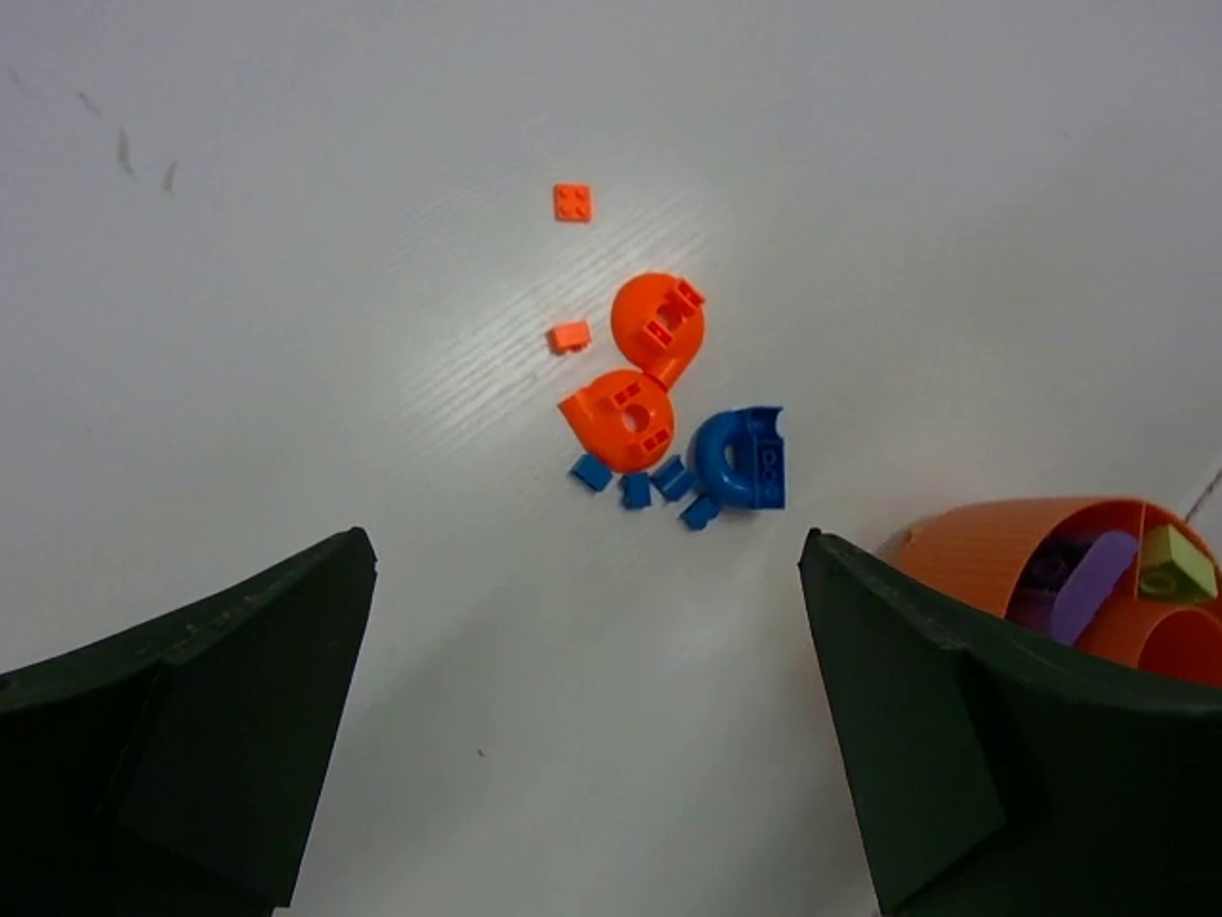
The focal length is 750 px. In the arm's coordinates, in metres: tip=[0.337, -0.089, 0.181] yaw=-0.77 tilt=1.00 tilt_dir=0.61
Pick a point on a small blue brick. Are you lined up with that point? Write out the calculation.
Small blue brick: at (592, 472)
Spot straight below the gripper: (479, 545)
Gap right in the picture ≈ 0.049 m
Gap up in the picture ≈ 0.032 m
Picture right, in the arm's axes = (cos(yaw), sin(yaw)) = (cos(-0.77), sin(-0.77)) = (0.718, -0.696)
Picture up, in the arm's axes = (-sin(yaw), cos(yaw)) = (0.696, 0.718)
Move = gap right × picture right + gap up × picture up = 0.049 × (0.718, -0.696) + 0.032 × (0.696, 0.718) = (0.057, -0.011) m
Goal = tip + move = (0.337, -0.089) + (0.057, -0.011) = (0.394, -0.100) m
Length of the move = √(0.057² + (-0.011)²) = 0.058 m
Lined up (within 0.02 m)? 0.058 ≥ 0.02, so no
